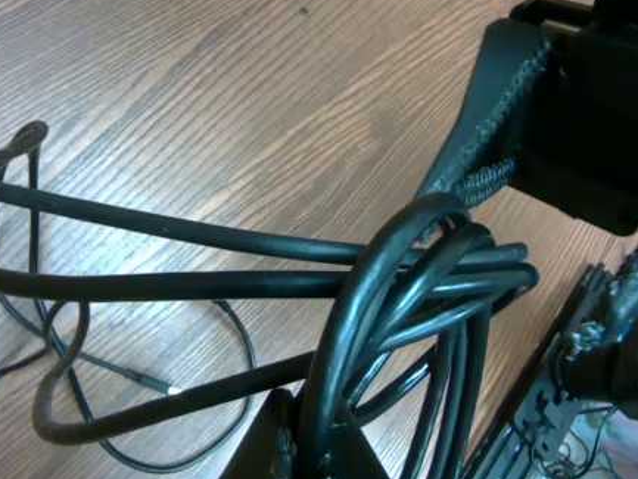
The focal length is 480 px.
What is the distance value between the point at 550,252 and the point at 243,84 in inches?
16.29

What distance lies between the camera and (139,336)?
1.244ft

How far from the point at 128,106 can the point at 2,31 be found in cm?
10.9

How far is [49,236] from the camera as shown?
365 millimetres

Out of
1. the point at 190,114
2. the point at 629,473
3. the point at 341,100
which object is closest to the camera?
the point at 190,114

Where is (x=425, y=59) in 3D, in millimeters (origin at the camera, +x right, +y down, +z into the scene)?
(124, -209, 561)

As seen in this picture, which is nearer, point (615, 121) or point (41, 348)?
point (615, 121)

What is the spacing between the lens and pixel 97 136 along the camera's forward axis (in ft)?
1.29

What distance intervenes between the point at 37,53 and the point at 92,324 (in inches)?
8.85

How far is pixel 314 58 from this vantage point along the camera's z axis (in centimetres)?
49.8

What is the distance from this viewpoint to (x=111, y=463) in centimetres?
35.5

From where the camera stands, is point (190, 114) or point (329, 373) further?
point (190, 114)

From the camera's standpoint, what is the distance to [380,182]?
0.50 metres

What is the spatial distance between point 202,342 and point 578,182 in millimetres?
312

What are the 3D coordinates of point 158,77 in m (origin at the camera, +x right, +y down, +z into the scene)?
(-0.143, -0.144, 0.424)

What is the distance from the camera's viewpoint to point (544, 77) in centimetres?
16.8

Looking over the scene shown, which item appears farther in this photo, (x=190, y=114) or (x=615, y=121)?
(x=190, y=114)

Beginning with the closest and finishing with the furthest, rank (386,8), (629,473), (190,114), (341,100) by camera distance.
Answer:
(190,114) → (341,100) → (386,8) → (629,473)

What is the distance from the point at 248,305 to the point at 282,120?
0.18 meters

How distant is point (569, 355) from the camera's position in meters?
0.50

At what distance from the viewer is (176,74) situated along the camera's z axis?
0.43 metres

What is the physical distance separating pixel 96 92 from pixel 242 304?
21.8 cm

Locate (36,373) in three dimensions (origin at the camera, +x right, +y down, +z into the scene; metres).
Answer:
(-0.207, 0.098, 0.345)
